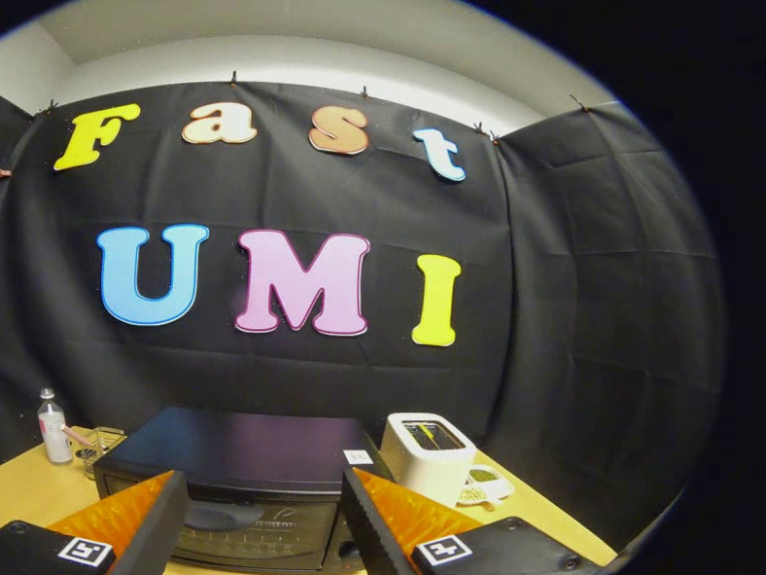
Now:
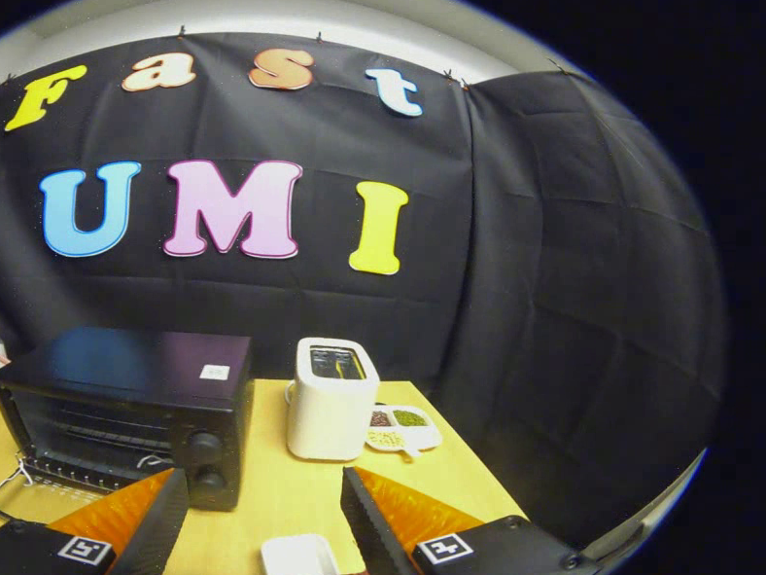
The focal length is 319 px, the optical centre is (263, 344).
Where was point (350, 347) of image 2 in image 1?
[435, 420]
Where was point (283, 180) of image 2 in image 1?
[352, 255]
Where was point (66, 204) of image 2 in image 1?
[128, 265]
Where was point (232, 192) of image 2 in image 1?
[304, 266]
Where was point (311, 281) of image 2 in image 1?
[378, 357]
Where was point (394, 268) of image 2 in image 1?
[450, 339]
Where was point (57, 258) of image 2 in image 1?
[117, 324]
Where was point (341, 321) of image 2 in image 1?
[405, 393]
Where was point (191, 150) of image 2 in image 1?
[260, 218]
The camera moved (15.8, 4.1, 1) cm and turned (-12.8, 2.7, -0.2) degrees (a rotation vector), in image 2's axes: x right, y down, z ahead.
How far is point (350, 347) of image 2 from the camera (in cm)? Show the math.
Match in image 1: (435, 420)
Lens distortion: too large to triangulate
Depth ≈ 56.1 cm
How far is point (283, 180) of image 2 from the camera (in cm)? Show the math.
Match in image 1: (352, 255)
Lens distortion: too large to triangulate
Depth ≈ 75.8 cm
